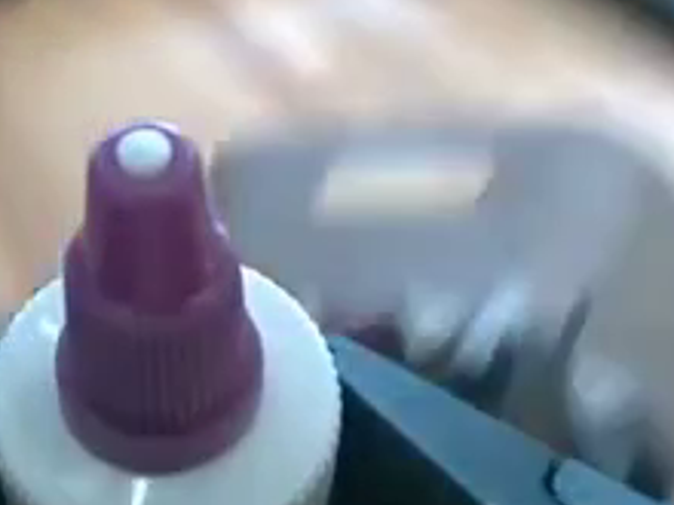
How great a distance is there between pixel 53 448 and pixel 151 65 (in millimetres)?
422

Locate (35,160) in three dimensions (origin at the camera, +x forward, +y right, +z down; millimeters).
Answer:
(414, -128, -40)

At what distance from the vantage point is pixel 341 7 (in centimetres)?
54.6

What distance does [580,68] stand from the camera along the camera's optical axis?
0.523 meters

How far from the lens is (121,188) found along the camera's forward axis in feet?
0.228

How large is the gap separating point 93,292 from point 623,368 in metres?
0.325

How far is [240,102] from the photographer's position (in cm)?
46.7

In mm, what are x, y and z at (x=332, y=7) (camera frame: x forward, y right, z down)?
(545, -4, -131)

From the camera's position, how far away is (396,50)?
0.516 m

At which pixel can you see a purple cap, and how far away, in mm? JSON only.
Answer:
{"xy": [160, 301], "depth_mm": 72}

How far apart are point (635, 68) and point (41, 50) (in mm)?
290

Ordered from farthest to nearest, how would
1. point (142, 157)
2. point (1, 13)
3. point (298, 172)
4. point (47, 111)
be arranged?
point (1, 13) → point (47, 111) → point (298, 172) → point (142, 157)

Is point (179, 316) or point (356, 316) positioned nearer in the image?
point (179, 316)

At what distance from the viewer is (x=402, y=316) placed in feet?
1.210

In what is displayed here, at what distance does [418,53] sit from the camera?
518mm

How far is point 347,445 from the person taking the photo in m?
0.099

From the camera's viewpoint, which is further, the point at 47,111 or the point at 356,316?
the point at 47,111
